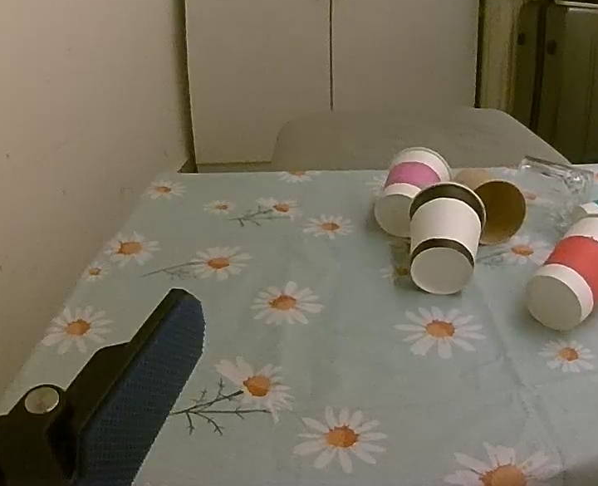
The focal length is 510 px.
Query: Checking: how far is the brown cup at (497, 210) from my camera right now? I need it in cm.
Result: 49.1 centimetres
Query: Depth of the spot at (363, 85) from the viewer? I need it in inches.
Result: 66.0 inches
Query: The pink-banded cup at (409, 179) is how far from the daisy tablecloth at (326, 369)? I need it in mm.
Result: 243 millimetres
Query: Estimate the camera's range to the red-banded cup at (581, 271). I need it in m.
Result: 0.349 metres
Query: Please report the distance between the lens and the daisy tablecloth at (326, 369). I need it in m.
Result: 0.366 metres
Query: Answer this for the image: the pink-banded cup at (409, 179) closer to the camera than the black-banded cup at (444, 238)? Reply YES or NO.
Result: NO
